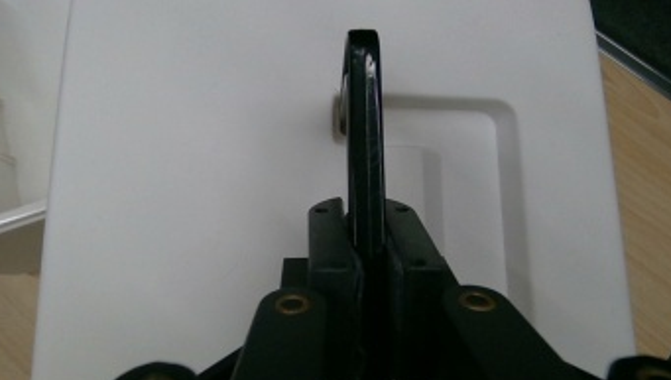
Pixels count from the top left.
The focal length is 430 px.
What's the depth to point (612, 93)?
a: 24.6cm b: 38.7cm
b: 38.7cm
Distance from point (266, 101) to point (252, 58)?
a: 2.4cm b: 1.4cm
b: 1.4cm
In three-dimensional space, how far apart are point (105, 251) and point (172, 296)?
2.0cm.
depth of point (172, 296)
a: 10.5cm b: 16.7cm c: 6.6cm
a: 10.5cm
Does point (252, 58) lie farther from the camera than point (46, 316)?
a: Yes b: No
a: Yes
need distance point (46, 316) to point (612, 93)
a: 30.6cm b: 14.6cm c: 21.1cm d: 44.3cm
d: 44.3cm
Has point (266, 101) got more than 5cm of space between it and the camera?
a: Yes b: No
a: Yes
